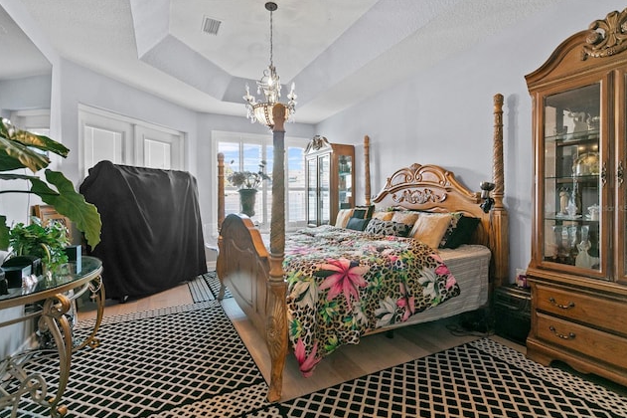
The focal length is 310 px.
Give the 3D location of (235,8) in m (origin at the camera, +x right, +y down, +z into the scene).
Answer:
(-0.74, -1.90, 2.90)

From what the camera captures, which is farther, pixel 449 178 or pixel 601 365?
pixel 449 178

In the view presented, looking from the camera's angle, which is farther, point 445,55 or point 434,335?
point 445,55

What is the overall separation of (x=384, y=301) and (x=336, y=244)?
80cm

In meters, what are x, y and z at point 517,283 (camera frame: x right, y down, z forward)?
(1.75, 0.64, 2.65)

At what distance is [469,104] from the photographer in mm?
3136

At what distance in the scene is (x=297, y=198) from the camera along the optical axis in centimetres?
591

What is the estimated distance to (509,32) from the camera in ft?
9.06

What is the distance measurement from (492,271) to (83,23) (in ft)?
13.5

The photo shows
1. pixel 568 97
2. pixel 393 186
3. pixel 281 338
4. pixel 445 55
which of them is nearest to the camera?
pixel 281 338

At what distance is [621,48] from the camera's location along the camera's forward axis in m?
1.79

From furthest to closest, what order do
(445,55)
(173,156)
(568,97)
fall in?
(173,156) → (445,55) → (568,97)

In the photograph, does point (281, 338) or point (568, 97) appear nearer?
point (281, 338)

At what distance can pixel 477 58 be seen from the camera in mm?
3043

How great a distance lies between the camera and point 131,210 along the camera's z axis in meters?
3.50

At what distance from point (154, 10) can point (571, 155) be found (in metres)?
3.65

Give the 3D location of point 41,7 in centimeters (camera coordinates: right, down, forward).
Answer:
(-208, -153, 232)

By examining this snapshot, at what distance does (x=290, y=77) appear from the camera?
450 centimetres

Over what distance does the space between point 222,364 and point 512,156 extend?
9.72ft

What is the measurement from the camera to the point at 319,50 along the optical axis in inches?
147

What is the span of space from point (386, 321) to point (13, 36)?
3198mm

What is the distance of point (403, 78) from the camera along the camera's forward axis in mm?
3782

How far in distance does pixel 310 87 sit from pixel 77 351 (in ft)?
12.8
